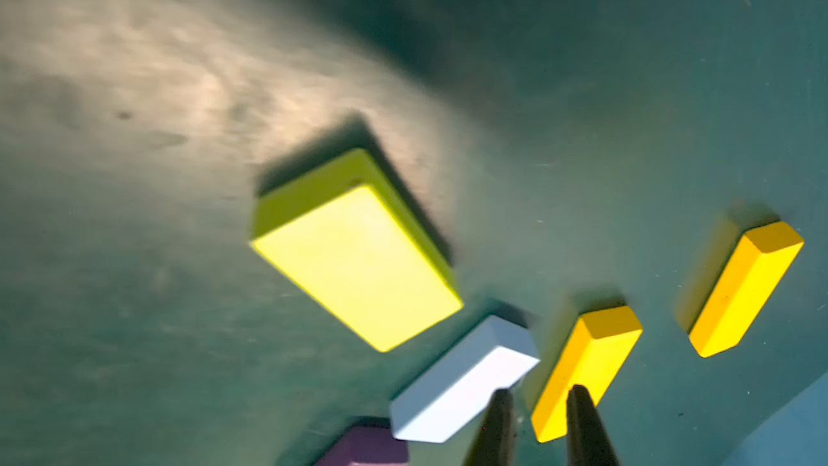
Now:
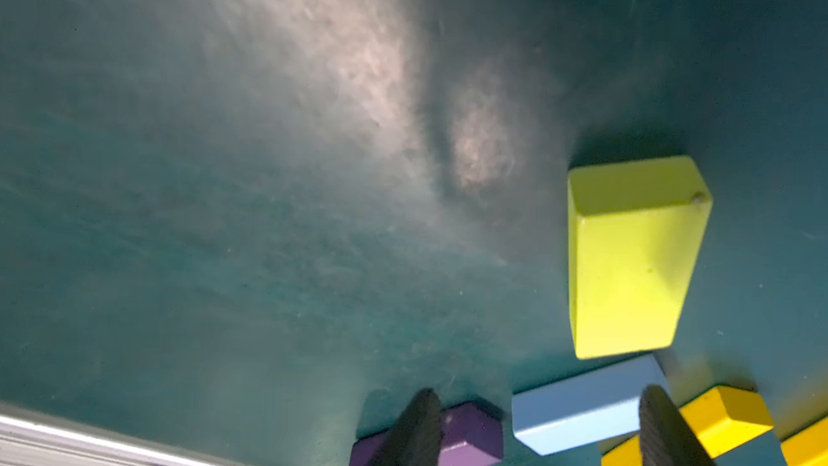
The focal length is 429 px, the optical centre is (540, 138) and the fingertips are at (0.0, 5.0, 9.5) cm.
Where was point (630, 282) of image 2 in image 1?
[364, 273]
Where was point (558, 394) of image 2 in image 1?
[422, 384]
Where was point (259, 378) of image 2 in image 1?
out of view
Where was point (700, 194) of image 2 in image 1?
[358, 180]
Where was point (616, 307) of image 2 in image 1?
[373, 298]
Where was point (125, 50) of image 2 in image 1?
out of view
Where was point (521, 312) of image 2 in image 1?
[326, 331]
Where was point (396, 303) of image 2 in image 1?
[196, 374]
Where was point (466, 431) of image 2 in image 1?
[356, 452]
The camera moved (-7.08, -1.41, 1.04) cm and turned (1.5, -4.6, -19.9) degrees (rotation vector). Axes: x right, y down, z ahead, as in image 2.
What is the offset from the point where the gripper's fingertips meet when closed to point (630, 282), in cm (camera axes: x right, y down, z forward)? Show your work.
Match in image 1: (364, 273)
Lens distortion: small
Without the rotation = (364, 273) rotated by (-1.5, 4.6, 19.9) degrees = (365, 220)
Parallax in x = 365 - 630 = -265 px
Pixels from centre = 365 - 540 = -175 px
Depth = (focal length * move right - pixels from centre * move ahead) / parallax = (429 * (-7.08) - (-175) * 1.04) / (-265) = (-3037.32 - (-182)) / (-265) = -2855.32 / (-265) = 10.8 cm
Right of the camera ≈ 2.2 cm
Down from the camera ≈ 3.4 cm
Offset = (right, down, depth) - fingertips = (2.2, 3.4, 10.8) - (0.0, 5.0, 9.5) = (2.2, -1.6, 1.3) cm
Would the fingertips close on that exact spot? no
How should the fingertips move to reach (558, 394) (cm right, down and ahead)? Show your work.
Match in image 1: (422, 384)
Lens distortion: small
Without the rotation = (422, 384) rotated by (-1.5, 4.6, 19.9) degrees = (379, 344)
Parallax in x = 379 - 558 = -179 px
Pixels from centre = 379 - 540 = -161 px
Depth = (focal length * move right - pixels from centre * move ahead) / parallax = (429 * (-7.08) - (-161) * 1.04) / (-179) = (-3037.32 - (-167.44)) / (-179) = -2869.88 / (-179) = 16.0 cm
Right of the camera ≈ 0.7 cm
Down from the camera ≈ 8.9 cm
Offset = (right, down, depth) - fingertips = (0.7, 8.9, 16.0) - (0.0, 5.0, 9.5) = (0.7, 3.9, 6.5) cm
Would the fingertips close on that exact spot? no
